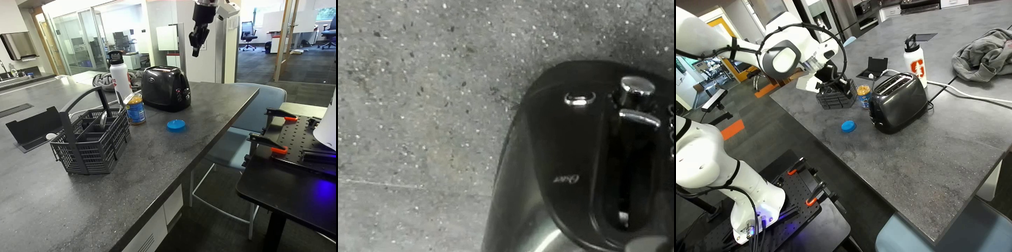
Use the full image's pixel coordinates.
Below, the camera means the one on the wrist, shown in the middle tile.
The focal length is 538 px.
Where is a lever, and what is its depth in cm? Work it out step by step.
Pixel: (640, 118)
Endpoints: (618, 112), (660, 123)
Size in the image = sqrt((660 - 618)^2 + (123 - 112)^2) = 43 px
Physical size: about 2.7 cm
Distance = focal length * physical size / size in the image = 538 * 2.7 / 43 = 33.8 cm
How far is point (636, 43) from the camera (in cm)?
39.1
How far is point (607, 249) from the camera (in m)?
0.268
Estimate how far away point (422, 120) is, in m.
0.440
